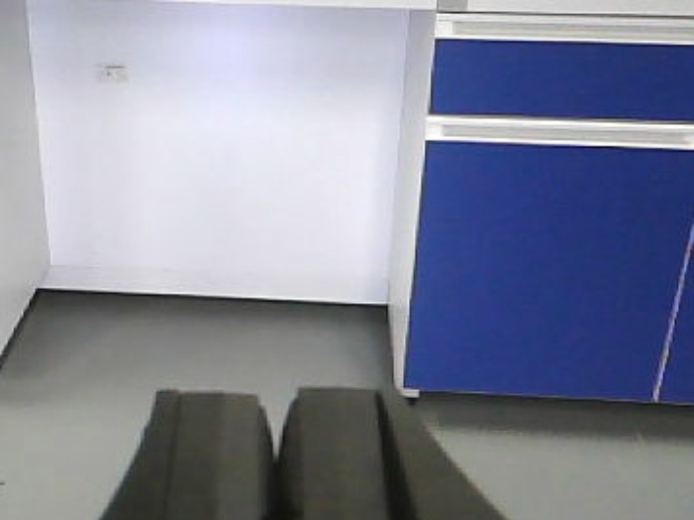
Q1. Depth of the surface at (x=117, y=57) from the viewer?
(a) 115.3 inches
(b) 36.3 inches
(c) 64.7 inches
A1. (c)

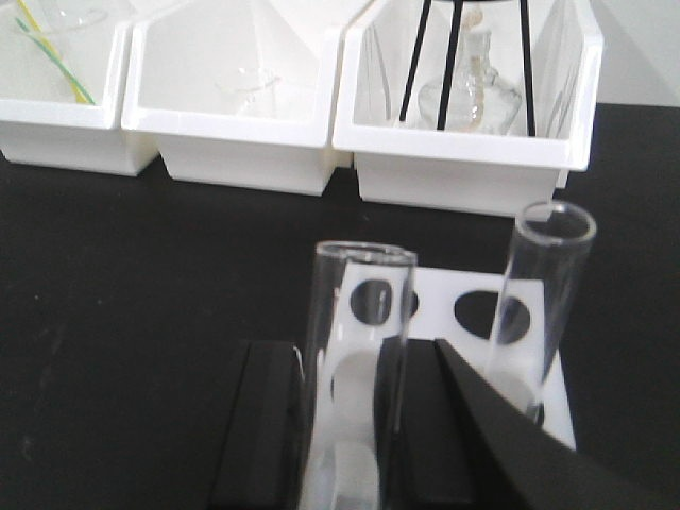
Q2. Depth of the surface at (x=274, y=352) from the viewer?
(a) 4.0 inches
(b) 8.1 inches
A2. (a)

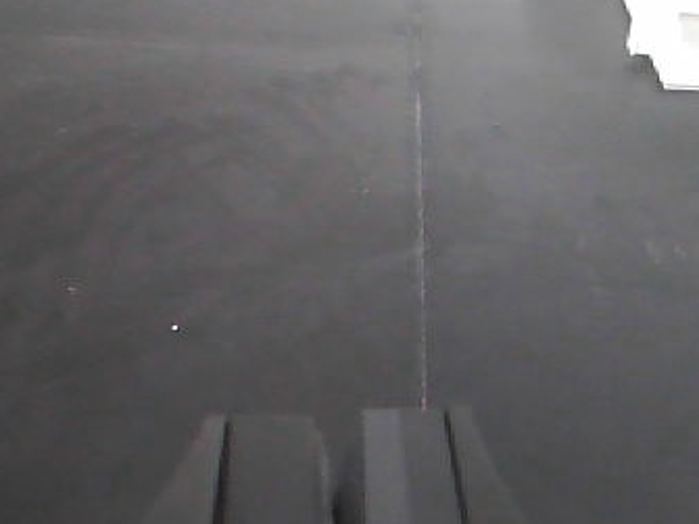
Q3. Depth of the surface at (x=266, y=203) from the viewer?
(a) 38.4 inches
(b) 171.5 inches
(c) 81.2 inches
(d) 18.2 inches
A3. (d)

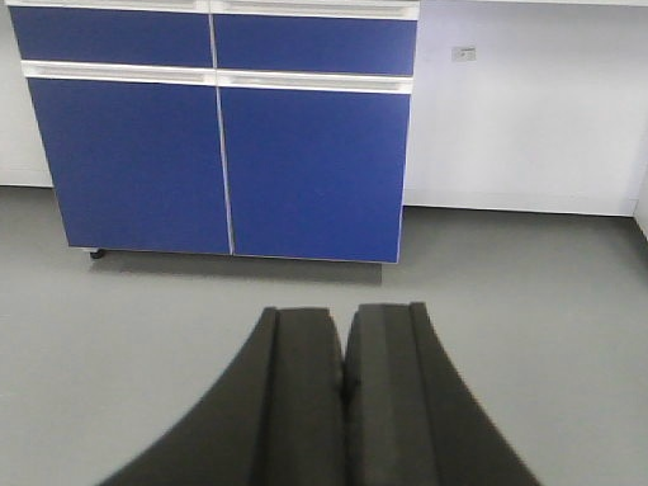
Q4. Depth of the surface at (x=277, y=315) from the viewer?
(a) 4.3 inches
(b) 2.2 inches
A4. (a)

